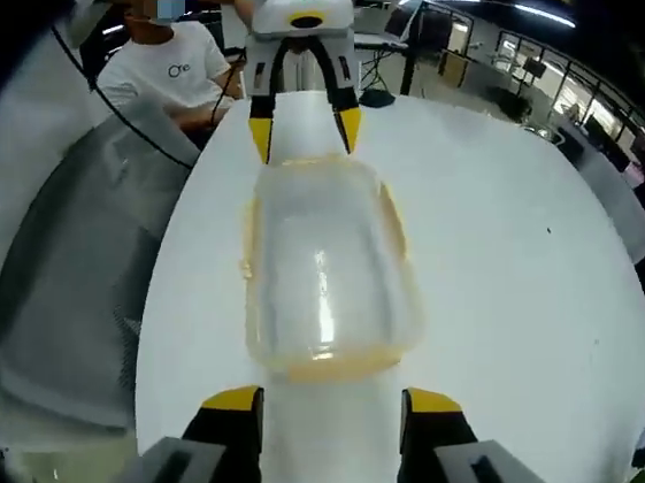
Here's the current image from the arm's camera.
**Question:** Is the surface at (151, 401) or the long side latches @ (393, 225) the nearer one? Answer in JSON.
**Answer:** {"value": "surface at (151, 401)"}

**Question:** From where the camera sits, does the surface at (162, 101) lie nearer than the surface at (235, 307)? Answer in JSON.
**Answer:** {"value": false}

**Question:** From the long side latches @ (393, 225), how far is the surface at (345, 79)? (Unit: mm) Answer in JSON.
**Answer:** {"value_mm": 167}

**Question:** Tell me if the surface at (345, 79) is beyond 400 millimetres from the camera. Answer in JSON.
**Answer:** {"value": false}

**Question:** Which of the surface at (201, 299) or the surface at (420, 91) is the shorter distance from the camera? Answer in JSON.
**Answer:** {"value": "surface at (201, 299)"}

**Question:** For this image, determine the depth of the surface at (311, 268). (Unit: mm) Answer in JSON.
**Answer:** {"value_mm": 236}

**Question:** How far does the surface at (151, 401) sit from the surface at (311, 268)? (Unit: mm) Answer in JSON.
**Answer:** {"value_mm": 215}

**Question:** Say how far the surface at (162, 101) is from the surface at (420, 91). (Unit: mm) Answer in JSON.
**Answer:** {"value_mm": 3175}

